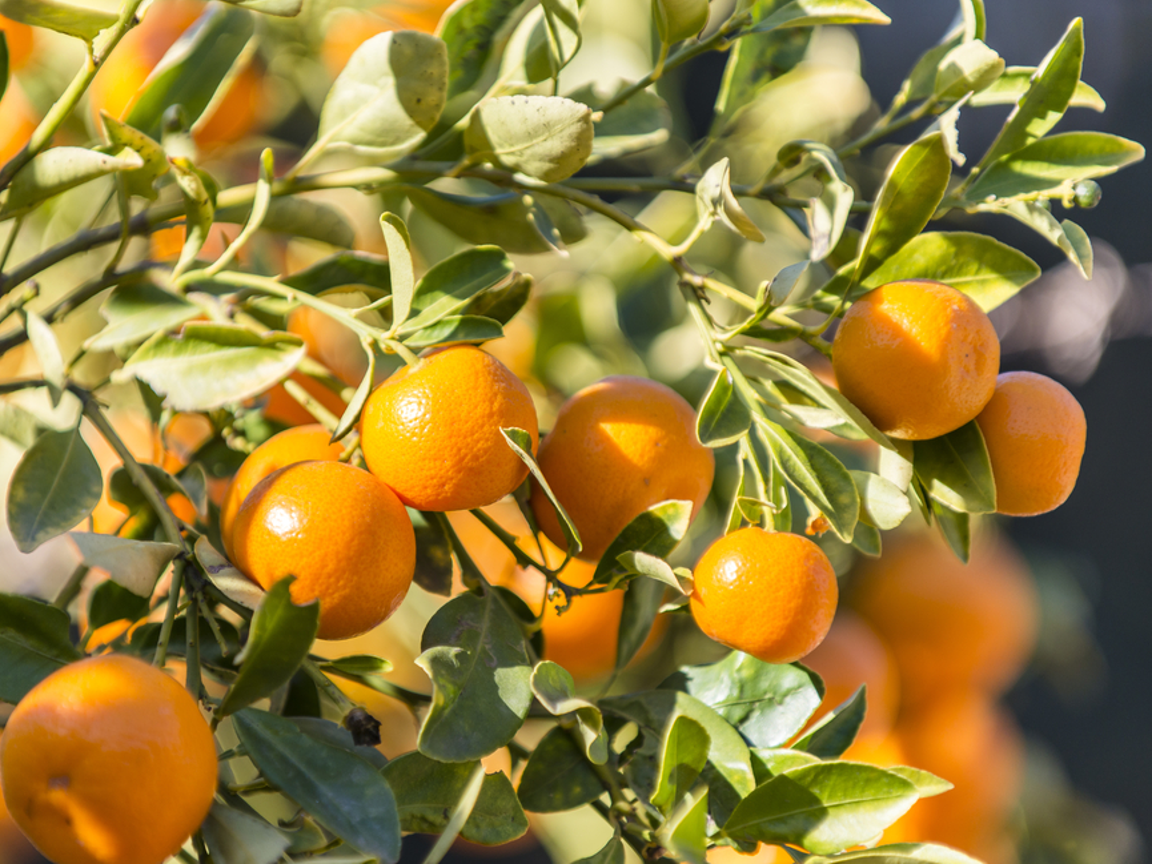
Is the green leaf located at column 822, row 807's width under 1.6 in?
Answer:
Yes
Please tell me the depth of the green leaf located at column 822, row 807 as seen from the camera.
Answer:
25.1 cm.
